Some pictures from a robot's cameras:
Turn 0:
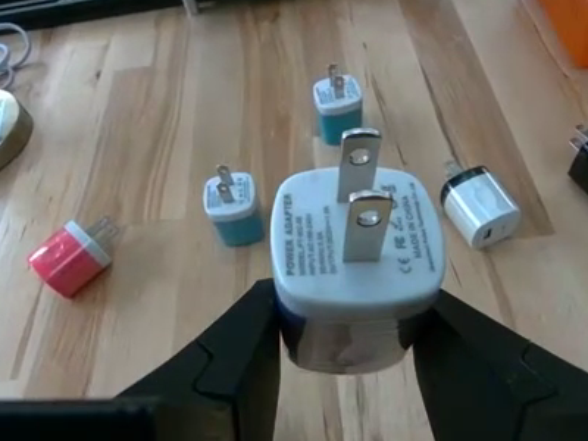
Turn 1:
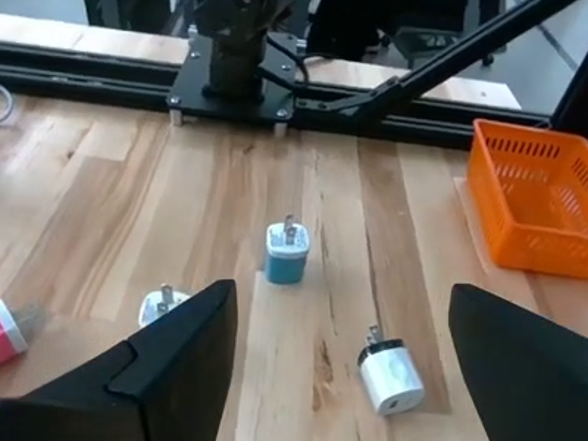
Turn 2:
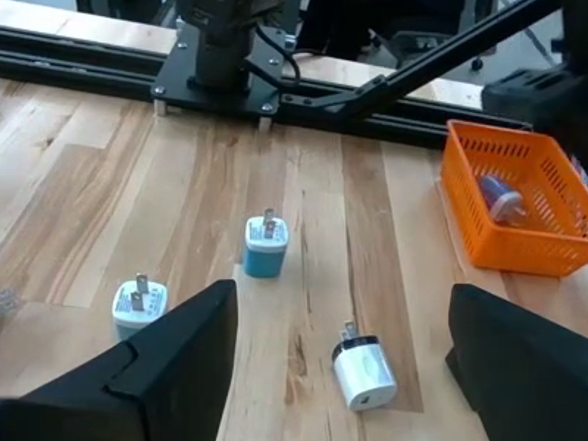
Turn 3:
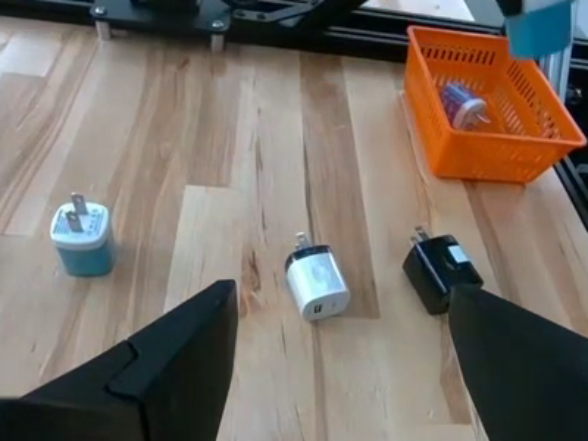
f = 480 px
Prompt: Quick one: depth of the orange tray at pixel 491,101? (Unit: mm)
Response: 466 mm.

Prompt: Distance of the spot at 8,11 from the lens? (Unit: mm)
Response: 457 mm.

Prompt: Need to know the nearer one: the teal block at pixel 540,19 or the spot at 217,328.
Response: The spot at 217,328.

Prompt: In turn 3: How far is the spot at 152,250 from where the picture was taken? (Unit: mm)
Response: 306 mm.

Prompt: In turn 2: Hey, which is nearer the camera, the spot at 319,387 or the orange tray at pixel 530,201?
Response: The spot at 319,387.

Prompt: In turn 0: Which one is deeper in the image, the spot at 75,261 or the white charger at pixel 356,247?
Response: The spot at 75,261.

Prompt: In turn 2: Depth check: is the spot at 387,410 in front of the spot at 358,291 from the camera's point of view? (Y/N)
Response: Y.

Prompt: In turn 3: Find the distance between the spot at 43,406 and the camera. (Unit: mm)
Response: 39 mm.

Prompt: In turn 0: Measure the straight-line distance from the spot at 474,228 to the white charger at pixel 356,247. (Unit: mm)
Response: 195 mm.

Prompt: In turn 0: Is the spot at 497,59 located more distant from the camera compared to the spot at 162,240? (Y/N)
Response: Y.

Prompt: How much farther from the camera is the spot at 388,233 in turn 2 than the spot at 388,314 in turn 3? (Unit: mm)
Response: 112 mm.

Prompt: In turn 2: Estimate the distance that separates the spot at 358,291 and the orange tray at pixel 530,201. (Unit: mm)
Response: 231 mm.

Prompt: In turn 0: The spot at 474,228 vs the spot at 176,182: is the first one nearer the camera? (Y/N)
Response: Y.

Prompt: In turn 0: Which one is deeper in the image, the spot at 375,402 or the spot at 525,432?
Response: The spot at 375,402.

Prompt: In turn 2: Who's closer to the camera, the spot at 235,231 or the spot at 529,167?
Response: The spot at 235,231.

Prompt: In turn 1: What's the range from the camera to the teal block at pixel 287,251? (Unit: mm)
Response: 335 mm.

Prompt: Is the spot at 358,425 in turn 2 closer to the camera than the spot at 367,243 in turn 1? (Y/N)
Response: Y.

